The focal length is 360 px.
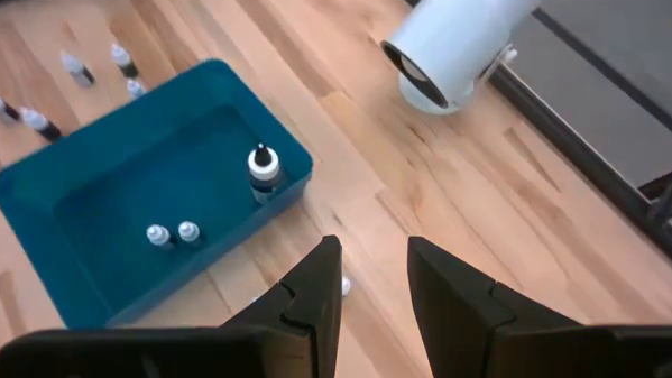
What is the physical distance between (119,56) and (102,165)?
0.447ft

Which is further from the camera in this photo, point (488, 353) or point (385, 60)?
point (385, 60)

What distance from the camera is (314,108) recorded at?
47.3cm

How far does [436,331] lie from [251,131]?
15.94 inches

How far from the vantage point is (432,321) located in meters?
0.085

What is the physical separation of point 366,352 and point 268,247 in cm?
14.7

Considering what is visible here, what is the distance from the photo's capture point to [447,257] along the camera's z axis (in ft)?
0.293

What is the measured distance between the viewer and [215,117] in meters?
0.457

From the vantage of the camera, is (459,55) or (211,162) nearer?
(459,55)

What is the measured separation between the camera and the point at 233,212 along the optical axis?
0.408 meters

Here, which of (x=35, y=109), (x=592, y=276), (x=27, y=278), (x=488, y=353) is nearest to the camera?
(x=488, y=353)

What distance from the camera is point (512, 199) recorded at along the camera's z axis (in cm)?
44.1

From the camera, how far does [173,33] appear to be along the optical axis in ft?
1.664

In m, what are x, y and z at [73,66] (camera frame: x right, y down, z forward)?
(-0.314, -0.146, 0.435)

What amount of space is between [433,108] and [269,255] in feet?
0.919

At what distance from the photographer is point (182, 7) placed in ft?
1.732

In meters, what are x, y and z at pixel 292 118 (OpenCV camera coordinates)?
(-0.056, -0.090, 0.465)

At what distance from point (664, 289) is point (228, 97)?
22.17 inches

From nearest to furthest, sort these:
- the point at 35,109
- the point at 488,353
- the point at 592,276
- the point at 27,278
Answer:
1. the point at 488,353
2. the point at 27,278
3. the point at 592,276
4. the point at 35,109

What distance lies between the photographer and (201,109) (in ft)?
1.481

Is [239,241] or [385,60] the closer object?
[239,241]

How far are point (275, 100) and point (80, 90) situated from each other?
0.802ft

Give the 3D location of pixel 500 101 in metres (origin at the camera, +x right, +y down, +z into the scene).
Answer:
(0.229, -0.121, 0.501)
